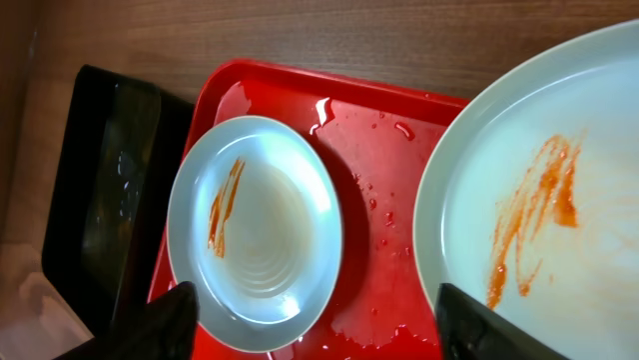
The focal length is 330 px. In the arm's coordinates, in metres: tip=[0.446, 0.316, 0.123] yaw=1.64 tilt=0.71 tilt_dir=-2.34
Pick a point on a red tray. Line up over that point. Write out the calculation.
Red tray: pixel (389, 190)
Going straight down, the gripper lands at: (416, 248)
Error right in the image ≈ -0.017 m
Error up in the image ≈ 0.036 m
Image right, in the arm's axes = (cos(yaw), sin(yaw)) = (cos(1.64), sin(1.64)) = (-0.069, 0.998)
Image up, in the arm's axes = (-sin(yaw), cos(yaw)) = (-0.998, -0.069)
Move = error right × image right + error up × image up = -0.017 × (-0.069, 0.998) + 0.036 × (-0.998, -0.069) = (-0.035, -0.019) m
Goal = tip + move = (0.446, 0.316) + (-0.035, -0.019) = (0.411, 0.297) m
Length of the move = √((-0.035)² + (-0.019)²) = 0.040 m
Lined up to begin with (within 0.02 m)? 0.040 ≥ 0.02, so no
